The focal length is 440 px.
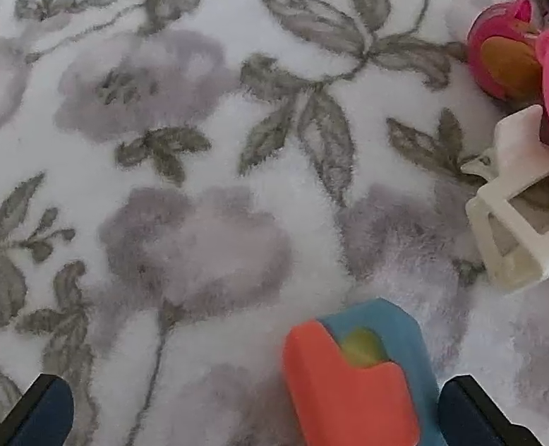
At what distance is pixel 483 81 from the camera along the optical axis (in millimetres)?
145

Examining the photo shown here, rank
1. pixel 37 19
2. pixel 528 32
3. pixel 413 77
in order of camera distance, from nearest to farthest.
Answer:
pixel 528 32 → pixel 413 77 → pixel 37 19

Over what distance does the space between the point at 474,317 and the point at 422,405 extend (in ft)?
0.13

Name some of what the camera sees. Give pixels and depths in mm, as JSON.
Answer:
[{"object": "soft blanket", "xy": [128, 166], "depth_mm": 150}]

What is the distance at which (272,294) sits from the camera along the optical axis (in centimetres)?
13.3

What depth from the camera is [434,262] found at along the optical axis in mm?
133

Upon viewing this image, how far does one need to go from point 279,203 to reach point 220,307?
38 millimetres

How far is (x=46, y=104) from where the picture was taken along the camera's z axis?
0.532 ft

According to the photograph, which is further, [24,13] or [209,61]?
[24,13]

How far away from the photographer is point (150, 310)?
13.4 centimetres

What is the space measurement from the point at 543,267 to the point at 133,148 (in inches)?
5.51

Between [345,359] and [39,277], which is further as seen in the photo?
[39,277]

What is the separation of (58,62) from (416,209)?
0.530 feet

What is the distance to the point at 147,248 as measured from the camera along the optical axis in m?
0.14

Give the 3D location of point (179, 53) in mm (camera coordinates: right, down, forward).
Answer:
(-37, -69, 163)

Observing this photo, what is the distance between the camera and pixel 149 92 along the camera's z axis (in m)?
0.16

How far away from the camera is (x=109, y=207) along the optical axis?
146 millimetres

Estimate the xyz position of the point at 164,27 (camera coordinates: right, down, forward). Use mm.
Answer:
(-46, -85, 169)
